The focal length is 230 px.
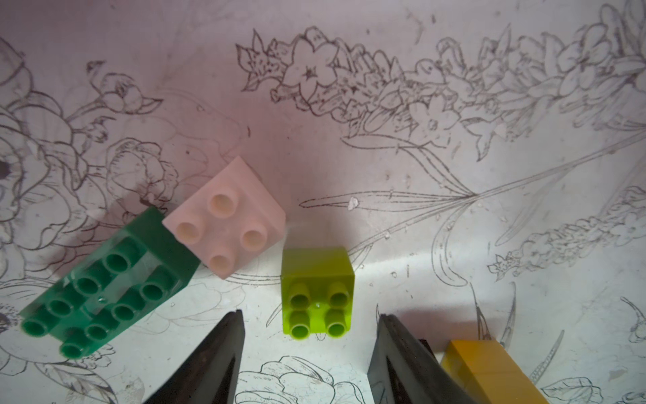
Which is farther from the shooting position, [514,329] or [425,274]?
[514,329]

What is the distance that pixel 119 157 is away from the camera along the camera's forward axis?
91mm

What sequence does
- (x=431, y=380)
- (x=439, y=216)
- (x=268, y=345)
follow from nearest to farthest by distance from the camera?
(x=431, y=380), (x=439, y=216), (x=268, y=345)

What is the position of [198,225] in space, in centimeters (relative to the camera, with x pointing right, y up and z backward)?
(-4.1, -0.9, -8.0)

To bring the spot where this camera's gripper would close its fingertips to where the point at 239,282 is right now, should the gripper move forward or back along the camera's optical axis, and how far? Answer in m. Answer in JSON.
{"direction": "forward", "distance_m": 0.022}

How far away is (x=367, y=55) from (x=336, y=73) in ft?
0.042

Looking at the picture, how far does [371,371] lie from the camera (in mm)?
145

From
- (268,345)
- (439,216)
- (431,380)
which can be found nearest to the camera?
(431,380)

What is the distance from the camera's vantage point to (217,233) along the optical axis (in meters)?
0.084

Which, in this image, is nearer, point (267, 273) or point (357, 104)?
point (357, 104)

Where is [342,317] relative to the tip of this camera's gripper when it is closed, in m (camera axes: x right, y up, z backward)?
(0.013, 0.001, -0.005)

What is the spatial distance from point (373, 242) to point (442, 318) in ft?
0.234

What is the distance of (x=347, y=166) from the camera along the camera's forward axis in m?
0.099

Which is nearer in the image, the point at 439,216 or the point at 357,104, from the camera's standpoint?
the point at 357,104

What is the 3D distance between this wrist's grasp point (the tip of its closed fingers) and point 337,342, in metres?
0.054

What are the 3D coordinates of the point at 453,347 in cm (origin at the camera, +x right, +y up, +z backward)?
(8.7, -8.6, -14.0)

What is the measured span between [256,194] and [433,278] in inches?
4.12

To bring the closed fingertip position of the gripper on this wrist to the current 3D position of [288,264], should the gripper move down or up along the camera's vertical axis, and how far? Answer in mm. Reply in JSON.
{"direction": "up", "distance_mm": 23}

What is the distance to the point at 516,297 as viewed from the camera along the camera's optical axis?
0.134 metres

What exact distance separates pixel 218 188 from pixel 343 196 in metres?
0.053

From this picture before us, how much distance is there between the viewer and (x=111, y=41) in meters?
0.077

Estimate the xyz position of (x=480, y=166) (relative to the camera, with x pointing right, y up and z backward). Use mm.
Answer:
(76, 14, -103)

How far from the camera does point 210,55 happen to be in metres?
0.081

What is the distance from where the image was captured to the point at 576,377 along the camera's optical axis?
0.546 feet

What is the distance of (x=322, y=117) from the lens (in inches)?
3.57

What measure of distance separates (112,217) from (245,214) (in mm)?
66
